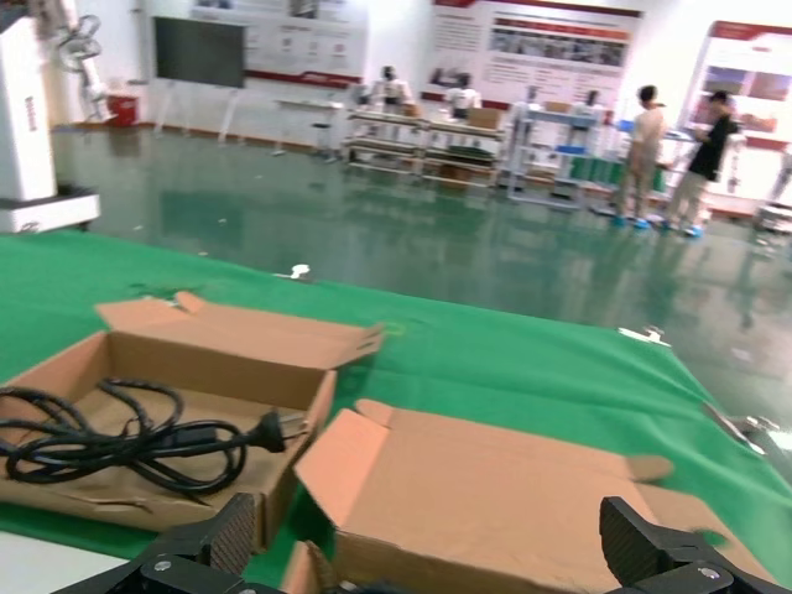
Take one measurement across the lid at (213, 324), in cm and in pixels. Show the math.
Physical size: about 31.1 cm
Edges: (101, 305), (375, 352)
Apparent size = sqrt((375 - 101)^2 + (352 - 305)^2) = 278 px
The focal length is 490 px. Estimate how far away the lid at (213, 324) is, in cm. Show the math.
Depth = focal length * physical size / apparent size = 490 * 31.1 / 278 = 54.8 cm
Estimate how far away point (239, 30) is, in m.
5.902
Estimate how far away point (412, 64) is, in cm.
611.7
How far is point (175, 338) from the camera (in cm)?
50.6
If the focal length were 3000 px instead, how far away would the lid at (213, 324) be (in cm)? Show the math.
Depth = focal length * physical size / apparent size = 3000 * 31.1 / 278 = 335.6 cm
